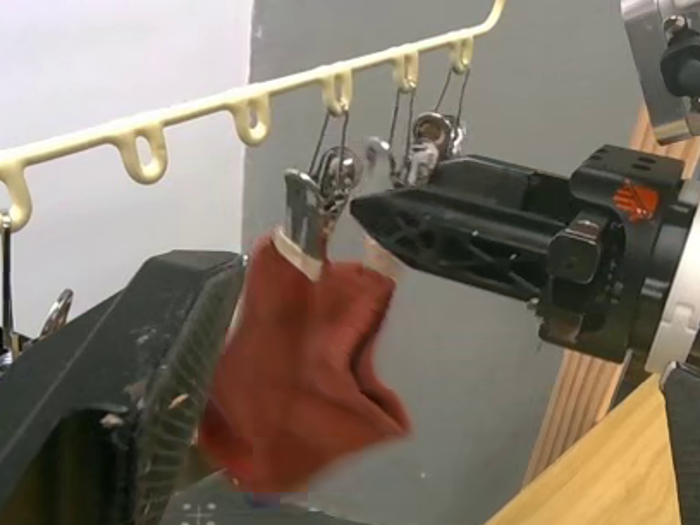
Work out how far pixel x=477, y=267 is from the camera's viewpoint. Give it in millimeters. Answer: 205 mm
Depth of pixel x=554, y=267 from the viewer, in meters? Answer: 0.183 m
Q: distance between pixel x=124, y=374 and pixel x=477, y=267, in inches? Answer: 5.9 in
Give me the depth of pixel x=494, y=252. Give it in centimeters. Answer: 19.9 cm
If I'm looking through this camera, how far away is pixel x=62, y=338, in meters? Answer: 0.073 m
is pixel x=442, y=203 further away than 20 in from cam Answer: no
